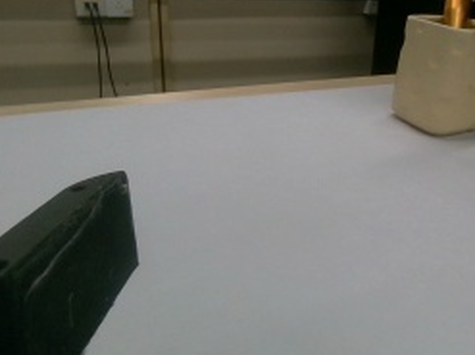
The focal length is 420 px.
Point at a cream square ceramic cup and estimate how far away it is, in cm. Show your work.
Pixel: (450, 58)
Edges: (436, 135), (458, 30)
Size in pixels = √((458 - 436)² + (135 - 30)²) = 107 px
Real size ≈ 10.3 cm
Depth = focal length · real size / size in pixels = 420 · 10.3 / 107 = 40.4 cm
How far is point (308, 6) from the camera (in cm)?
168.4
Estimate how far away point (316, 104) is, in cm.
48.8
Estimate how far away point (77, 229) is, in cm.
7.2
